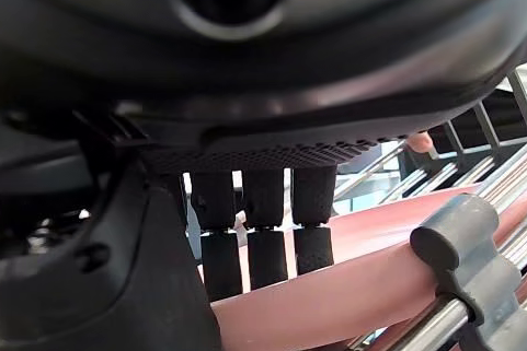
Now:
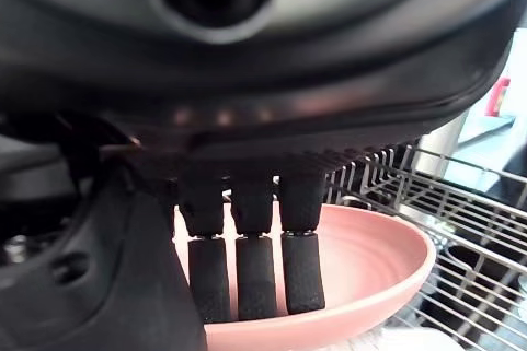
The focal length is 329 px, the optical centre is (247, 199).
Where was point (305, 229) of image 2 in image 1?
moved
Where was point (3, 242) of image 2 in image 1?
on the gripper
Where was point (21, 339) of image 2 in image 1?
on the gripper
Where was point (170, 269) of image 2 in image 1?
on the gripper
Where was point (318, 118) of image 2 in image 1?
on the gripper
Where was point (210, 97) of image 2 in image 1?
on the gripper
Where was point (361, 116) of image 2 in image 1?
on the gripper
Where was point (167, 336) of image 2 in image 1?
on the gripper
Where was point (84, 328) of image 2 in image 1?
on the gripper
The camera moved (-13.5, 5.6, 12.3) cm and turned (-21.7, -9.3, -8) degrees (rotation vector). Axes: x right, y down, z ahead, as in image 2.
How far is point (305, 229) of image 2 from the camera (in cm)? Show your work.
Same point in image 1: it moved, so can't triangulate
Estimated depth ≈ 13.7 cm
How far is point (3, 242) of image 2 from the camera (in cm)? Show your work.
Same point in image 1: it moves with the camera, so can't triangulate
Estimated depth ≈ 5.6 cm
